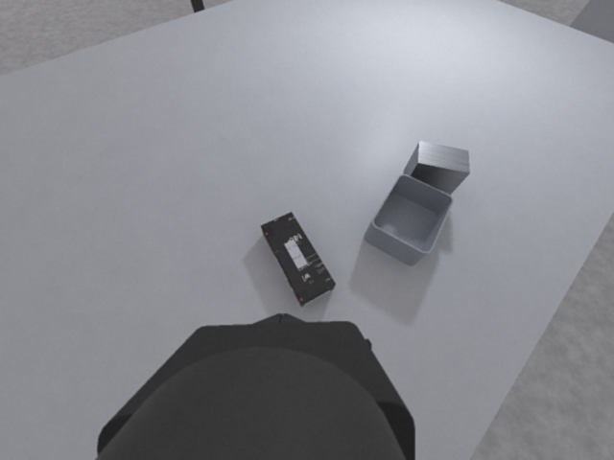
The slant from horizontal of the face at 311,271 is 0 degrees.
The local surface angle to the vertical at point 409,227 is 90 degrees.
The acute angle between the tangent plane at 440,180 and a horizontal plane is 90 degrees.
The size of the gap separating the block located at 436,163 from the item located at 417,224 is 0.01 meters.
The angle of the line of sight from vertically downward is 28 degrees.
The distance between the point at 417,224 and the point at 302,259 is 0.20 meters.
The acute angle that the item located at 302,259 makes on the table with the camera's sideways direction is 61 degrees.
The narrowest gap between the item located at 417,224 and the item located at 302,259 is 0.09 meters.
